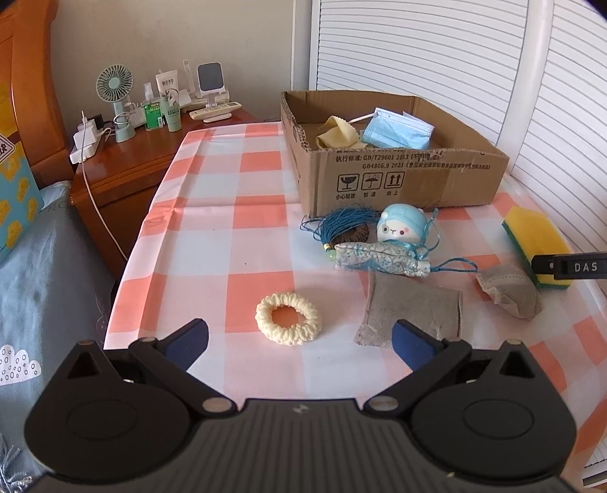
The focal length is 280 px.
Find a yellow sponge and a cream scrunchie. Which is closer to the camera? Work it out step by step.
Yellow sponge: at (532, 233), depth ≈ 23.1 cm
Cream scrunchie: at (300, 332), depth ≈ 18.6 cm
Comparison: 18.6 < 23.1
Closer: cream scrunchie
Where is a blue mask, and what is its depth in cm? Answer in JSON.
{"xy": [389, 129], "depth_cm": 34.1}
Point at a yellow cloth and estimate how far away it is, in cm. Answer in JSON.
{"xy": [338, 134], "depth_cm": 34.3}
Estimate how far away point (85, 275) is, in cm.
45.5
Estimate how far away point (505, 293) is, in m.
0.195
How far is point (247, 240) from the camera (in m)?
0.264
